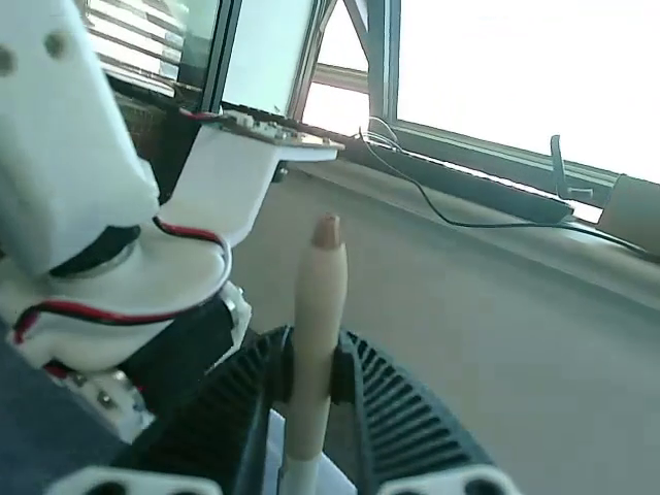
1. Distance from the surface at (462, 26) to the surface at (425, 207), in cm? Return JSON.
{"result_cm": 47.0}
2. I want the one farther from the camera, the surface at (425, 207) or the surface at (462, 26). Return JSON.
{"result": "surface at (462, 26)"}
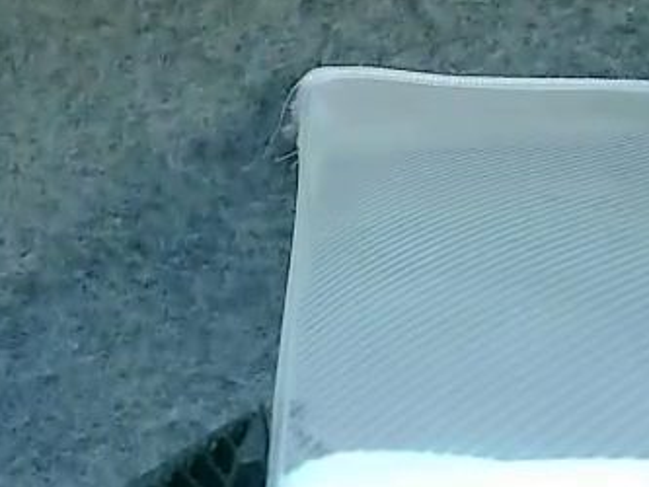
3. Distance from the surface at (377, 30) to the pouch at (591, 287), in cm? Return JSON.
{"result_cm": 12.0}
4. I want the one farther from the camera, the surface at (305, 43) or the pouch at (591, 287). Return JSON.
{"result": "surface at (305, 43)"}
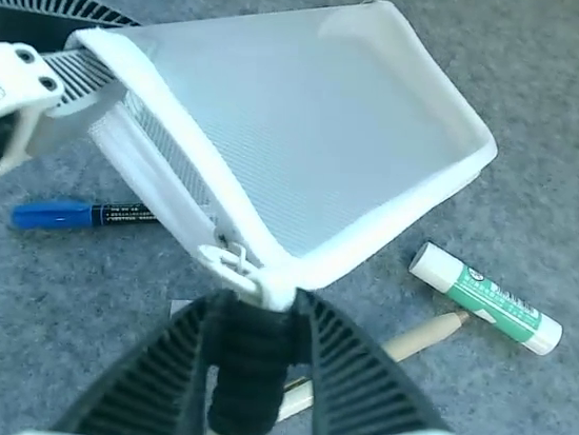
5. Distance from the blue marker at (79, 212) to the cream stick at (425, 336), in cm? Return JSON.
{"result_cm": 18.6}
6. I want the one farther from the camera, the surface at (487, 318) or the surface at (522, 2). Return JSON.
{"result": "surface at (522, 2)"}
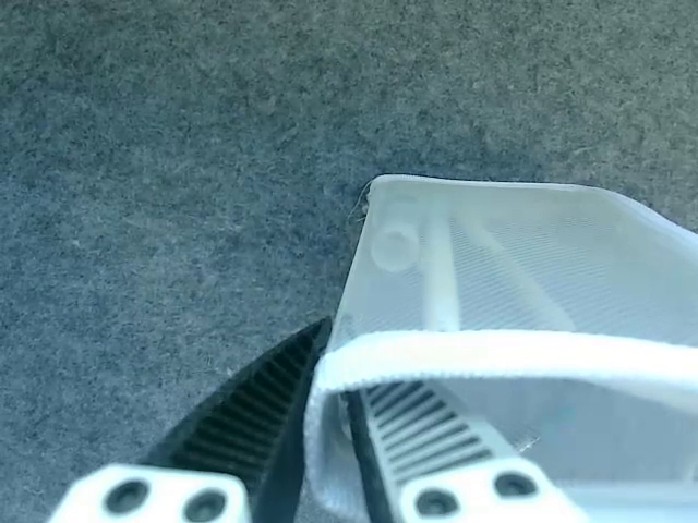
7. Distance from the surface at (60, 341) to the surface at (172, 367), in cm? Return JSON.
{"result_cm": 6.0}
